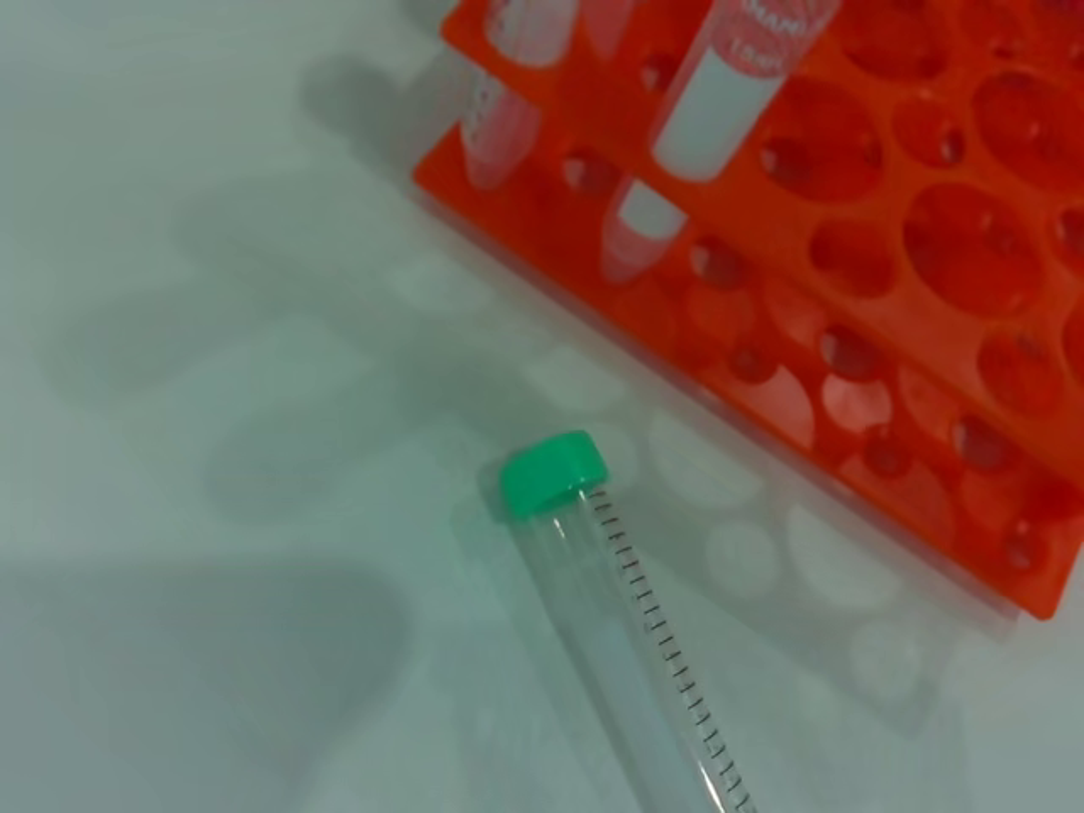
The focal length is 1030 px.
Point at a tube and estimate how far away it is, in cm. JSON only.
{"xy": [629, 644], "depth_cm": 20.8}
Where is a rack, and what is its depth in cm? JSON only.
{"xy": [676, 331], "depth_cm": 22.7}
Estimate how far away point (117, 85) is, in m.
0.225
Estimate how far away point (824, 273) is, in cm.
18.7
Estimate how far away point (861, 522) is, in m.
0.231
